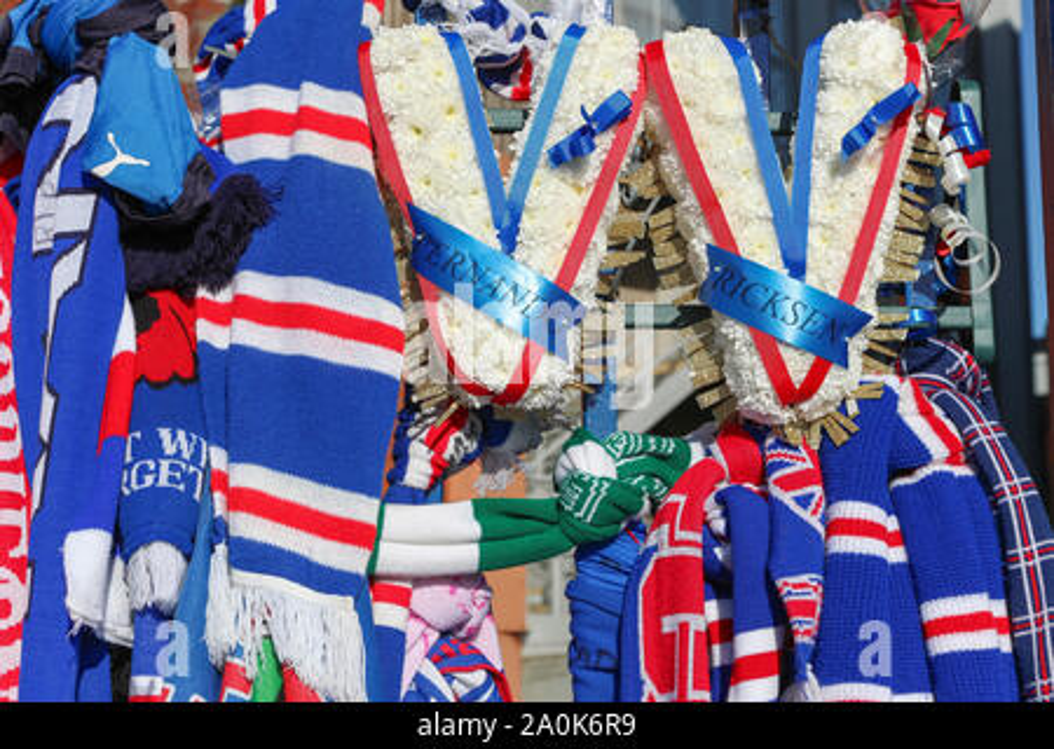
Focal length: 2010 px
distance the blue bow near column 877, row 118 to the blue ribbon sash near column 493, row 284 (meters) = 0.5
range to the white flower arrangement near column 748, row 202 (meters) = 2.4
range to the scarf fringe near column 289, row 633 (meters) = 2.2
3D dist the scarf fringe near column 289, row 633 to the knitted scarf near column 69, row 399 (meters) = 0.4
